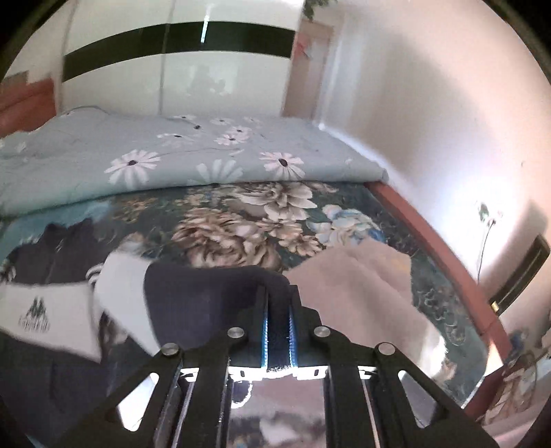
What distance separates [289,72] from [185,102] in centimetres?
89.3

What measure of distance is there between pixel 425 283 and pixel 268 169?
0.51m

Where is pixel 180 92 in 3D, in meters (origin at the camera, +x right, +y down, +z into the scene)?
(-0.735, -1.124, 1.270)

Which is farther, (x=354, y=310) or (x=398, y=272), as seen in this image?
(x=398, y=272)

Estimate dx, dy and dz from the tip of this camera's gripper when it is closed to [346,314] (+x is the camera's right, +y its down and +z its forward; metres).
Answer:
(0.104, 0.078, 0.147)

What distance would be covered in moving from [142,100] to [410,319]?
1.97 metres

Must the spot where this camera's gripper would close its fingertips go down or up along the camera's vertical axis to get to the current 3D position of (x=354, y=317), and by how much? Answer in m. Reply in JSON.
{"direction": "down", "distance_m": 0.081}

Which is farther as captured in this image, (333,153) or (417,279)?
(333,153)

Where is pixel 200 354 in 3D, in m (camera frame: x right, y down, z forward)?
(-0.026, 0.043, 0.064)

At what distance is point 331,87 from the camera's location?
95.41 inches

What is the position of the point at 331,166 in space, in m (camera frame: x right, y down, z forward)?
(0.188, -0.222, 0.646)

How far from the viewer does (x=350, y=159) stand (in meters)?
0.69

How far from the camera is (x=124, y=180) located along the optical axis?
465mm

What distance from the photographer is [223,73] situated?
1.26 m

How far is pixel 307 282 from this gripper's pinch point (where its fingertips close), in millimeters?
200

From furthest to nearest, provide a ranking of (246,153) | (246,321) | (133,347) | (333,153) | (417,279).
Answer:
(333,153), (246,153), (417,279), (133,347), (246,321)

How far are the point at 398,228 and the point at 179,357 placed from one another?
626mm

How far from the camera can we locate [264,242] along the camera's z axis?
42.6cm

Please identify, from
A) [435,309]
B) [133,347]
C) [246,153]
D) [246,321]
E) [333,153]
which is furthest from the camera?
[333,153]

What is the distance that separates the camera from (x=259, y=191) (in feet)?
1.89

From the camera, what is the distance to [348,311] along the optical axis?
28.0 cm

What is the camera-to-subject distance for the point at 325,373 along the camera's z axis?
6.1 cm

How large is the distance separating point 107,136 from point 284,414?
4.211 ft

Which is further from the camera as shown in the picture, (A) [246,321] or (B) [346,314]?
(B) [346,314]

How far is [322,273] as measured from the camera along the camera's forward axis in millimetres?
335

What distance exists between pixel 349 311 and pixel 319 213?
302 millimetres

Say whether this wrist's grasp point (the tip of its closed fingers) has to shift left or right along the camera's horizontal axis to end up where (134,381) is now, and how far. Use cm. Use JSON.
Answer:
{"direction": "left", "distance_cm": 4.7}
